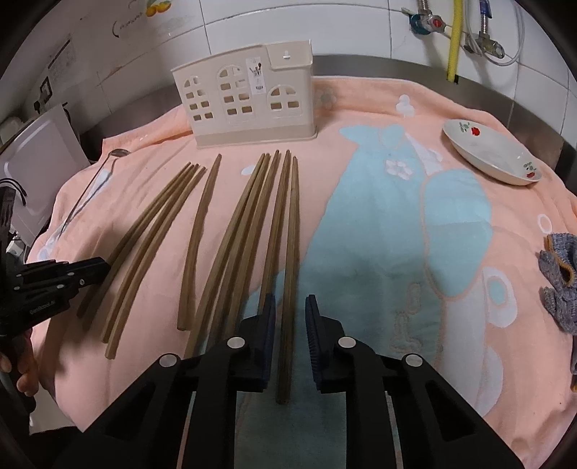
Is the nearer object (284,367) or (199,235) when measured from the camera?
(284,367)

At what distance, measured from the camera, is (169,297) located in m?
0.14

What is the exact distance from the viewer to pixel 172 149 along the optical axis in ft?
1.08

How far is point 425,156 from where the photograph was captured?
9.16 inches

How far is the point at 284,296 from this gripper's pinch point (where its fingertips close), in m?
0.01

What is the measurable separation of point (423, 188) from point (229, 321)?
0.21 m

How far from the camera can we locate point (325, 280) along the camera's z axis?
14.3 cm

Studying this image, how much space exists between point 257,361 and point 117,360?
135 mm

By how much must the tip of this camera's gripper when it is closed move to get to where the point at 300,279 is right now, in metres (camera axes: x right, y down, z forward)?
(0.007, -0.014, 0.016)

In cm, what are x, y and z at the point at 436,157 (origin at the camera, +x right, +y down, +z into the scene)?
(19.7, -11.7, 23.0)

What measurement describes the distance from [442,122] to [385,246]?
1.045 feet

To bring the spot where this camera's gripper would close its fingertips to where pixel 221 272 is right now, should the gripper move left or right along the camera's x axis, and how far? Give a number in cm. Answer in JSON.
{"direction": "left", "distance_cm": 5.0}

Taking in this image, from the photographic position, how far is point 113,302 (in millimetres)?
144

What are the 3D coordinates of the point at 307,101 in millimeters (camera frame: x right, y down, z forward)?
(25, -181, 237)

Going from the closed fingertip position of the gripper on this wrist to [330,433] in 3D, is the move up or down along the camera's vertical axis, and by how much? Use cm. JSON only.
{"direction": "down", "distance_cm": 6.1}

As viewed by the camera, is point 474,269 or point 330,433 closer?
point 330,433

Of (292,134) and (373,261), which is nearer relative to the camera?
(373,261)

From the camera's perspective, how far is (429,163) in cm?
22.1

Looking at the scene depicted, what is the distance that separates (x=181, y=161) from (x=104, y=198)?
0.506ft

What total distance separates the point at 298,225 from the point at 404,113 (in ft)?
1.05

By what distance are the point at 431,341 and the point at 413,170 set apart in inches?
7.33

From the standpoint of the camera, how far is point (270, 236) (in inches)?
6.79

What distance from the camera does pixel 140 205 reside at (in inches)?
9.13

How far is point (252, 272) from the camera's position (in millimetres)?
153

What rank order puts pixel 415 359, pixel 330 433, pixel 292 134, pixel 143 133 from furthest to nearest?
pixel 143 133 > pixel 292 134 > pixel 330 433 > pixel 415 359

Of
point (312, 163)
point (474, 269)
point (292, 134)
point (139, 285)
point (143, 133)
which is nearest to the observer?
point (474, 269)

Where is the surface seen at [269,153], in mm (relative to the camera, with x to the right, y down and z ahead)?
(-23, -116, 263)
